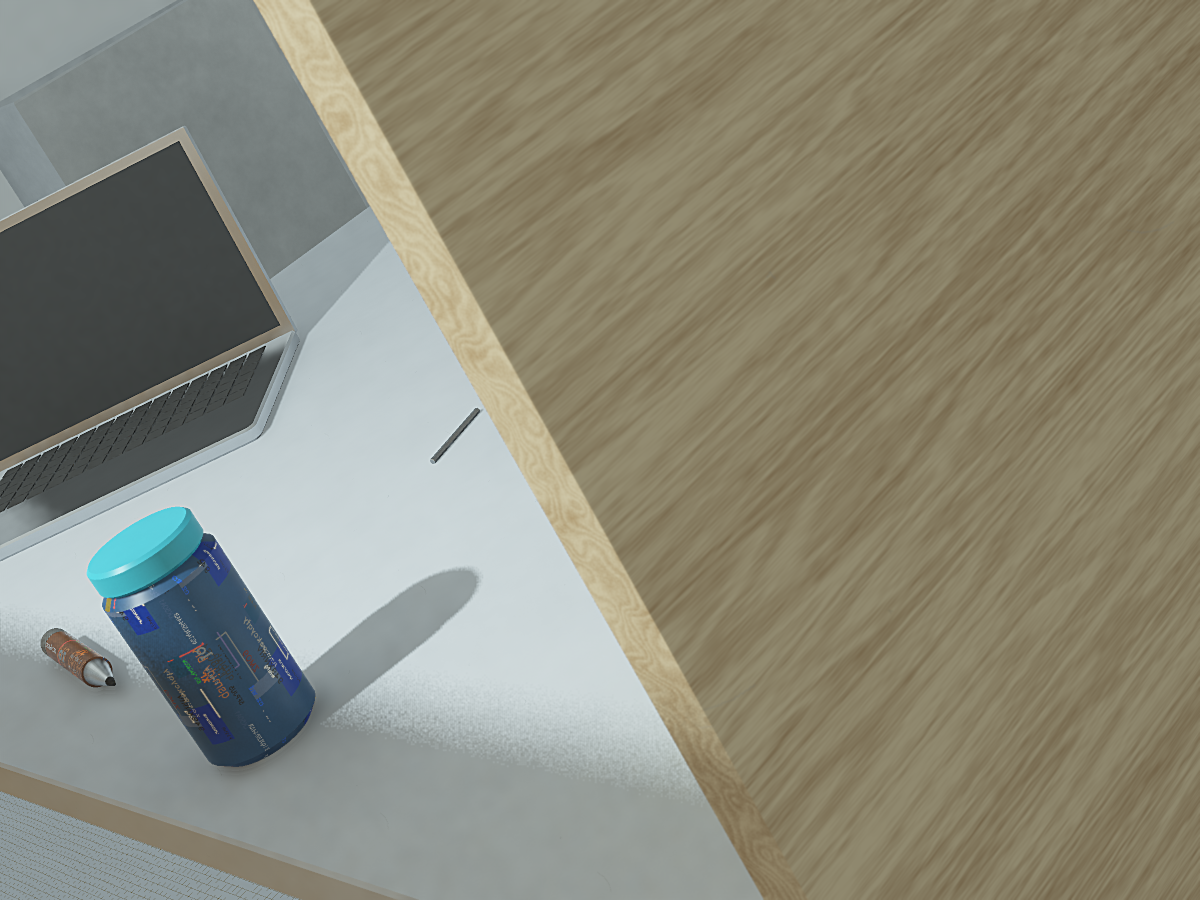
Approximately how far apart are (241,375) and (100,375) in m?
0.15

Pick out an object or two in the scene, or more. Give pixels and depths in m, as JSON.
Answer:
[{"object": "marker", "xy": [77, 658], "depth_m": 1.111}, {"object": "laptop", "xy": [128, 339], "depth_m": 1.582}]

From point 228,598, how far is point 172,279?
0.73 m

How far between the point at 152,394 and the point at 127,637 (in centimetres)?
73.5

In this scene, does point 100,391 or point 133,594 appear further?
point 100,391

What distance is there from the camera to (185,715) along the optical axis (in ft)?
2.98

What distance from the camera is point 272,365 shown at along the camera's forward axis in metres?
1.50

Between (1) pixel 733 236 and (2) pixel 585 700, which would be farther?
(2) pixel 585 700

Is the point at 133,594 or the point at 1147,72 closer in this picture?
the point at 1147,72

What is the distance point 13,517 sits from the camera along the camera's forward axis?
147.6cm

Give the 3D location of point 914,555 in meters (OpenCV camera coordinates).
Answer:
(0.090, 0.030, 0.527)

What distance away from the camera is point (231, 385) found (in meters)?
1.51

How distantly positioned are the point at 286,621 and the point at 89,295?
62.0 centimetres

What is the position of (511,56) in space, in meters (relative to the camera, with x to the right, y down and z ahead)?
(-0.021, -0.093, 0.435)

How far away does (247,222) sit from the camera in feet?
11.71

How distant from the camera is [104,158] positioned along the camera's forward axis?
11.091 feet

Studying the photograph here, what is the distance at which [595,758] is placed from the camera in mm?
772

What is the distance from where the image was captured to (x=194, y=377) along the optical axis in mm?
1590
